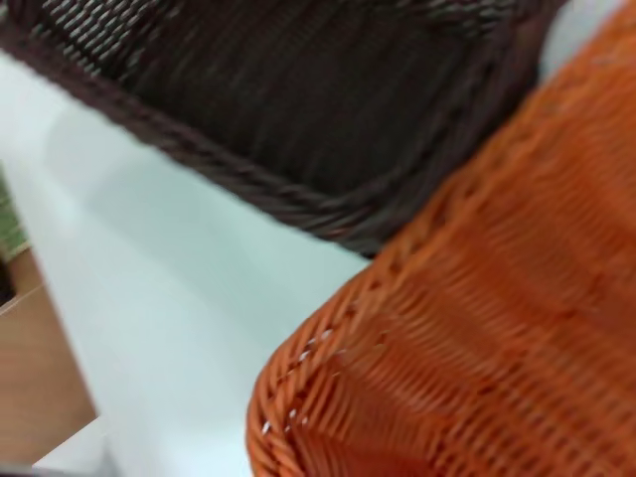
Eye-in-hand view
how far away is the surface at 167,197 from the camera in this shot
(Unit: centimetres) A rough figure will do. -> 44
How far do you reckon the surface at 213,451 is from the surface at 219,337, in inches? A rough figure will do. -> 3
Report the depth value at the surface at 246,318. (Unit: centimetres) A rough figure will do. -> 38
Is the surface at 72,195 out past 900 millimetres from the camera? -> No
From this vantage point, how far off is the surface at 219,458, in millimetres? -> 346
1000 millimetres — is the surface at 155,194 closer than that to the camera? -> Yes
